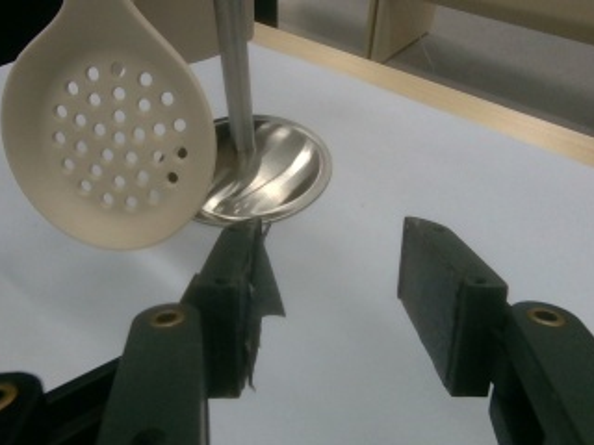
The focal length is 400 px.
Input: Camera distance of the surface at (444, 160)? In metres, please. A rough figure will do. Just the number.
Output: 0.35
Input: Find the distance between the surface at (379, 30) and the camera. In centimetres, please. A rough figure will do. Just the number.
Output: 174
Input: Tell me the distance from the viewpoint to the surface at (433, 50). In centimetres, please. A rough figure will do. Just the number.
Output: 201
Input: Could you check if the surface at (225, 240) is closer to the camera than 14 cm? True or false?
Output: True
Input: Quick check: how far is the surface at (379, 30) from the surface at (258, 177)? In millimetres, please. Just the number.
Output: 1670
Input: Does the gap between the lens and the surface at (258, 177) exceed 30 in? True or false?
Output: False
